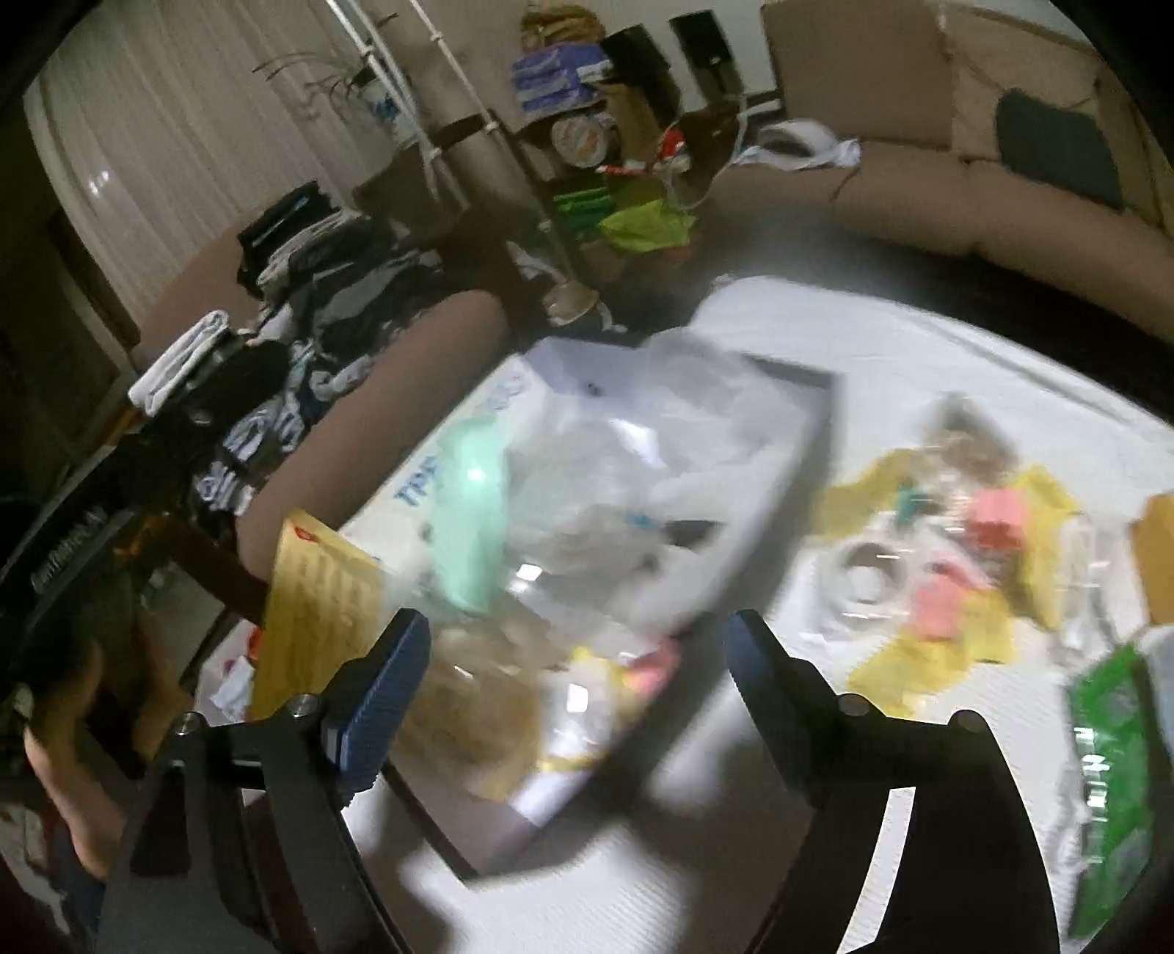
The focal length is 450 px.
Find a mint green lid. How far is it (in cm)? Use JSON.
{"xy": [470, 507], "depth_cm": 25.2}
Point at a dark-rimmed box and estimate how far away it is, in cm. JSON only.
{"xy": [822, 382], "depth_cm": 23.8}
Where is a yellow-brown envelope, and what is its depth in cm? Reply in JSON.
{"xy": [316, 610], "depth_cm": 19.5}
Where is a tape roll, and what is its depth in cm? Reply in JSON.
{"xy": [866, 573], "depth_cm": 25.2}
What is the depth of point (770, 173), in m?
0.771
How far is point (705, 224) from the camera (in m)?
1.011
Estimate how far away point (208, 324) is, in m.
0.599
